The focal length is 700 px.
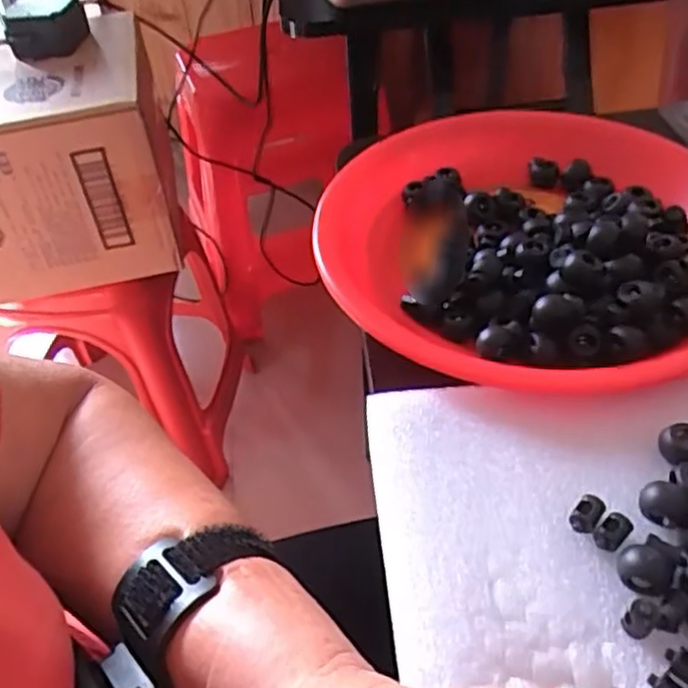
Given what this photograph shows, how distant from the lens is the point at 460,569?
0.267 m

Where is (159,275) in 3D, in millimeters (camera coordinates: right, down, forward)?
(-232, -87, 873)

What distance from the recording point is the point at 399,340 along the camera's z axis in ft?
1.074

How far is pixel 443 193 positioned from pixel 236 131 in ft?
2.659

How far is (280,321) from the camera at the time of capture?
1.334 meters

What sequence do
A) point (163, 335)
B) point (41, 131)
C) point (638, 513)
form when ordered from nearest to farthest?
point (638, 513), point (41, 131), point (163, 335)

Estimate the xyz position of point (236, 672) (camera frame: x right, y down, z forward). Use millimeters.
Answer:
(-32, 98, 209)

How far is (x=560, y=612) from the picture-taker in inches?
10.04

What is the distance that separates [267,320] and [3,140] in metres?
0.686

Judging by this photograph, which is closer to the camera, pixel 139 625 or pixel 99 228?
pixel 139 625

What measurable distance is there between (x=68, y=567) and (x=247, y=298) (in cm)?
104.9

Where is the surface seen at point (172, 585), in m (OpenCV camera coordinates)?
(-0.059, 0.083, 0.238)

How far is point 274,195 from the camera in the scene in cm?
111.0

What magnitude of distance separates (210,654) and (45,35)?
774 millimetres

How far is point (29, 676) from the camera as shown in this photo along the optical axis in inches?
8.09

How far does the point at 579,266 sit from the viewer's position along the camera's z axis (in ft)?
1.108

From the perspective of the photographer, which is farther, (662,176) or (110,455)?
(662,176)

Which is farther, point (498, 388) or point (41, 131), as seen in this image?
point (41, 131)

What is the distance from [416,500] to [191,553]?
0.303 feet

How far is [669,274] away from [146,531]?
269 millimetres

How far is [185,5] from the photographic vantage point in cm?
140.9

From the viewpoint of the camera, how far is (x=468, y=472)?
292 millimetres

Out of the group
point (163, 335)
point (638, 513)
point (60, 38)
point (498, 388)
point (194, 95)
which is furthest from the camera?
point (194, 95)
